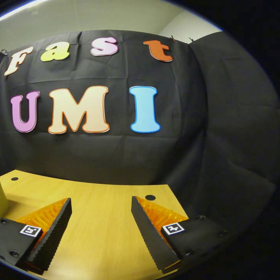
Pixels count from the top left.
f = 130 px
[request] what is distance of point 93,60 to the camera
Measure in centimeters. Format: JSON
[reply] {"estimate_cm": 62.1}
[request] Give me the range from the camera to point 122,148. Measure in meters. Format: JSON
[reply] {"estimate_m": 0.693}
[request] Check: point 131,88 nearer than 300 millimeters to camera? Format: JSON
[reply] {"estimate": false}
